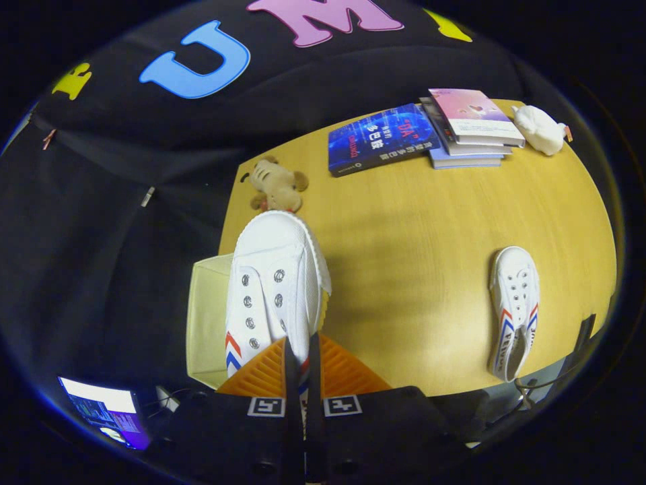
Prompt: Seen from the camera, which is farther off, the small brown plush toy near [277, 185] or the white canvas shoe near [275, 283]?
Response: small brown plush toy

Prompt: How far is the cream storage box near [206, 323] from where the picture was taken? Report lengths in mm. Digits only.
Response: 382

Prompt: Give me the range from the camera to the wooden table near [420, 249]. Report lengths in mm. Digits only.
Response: 371

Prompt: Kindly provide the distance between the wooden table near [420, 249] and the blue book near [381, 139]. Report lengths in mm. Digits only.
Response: 290

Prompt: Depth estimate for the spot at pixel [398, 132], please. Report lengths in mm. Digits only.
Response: 417

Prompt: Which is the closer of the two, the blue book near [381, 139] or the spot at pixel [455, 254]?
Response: spot at pixel [455, 254]

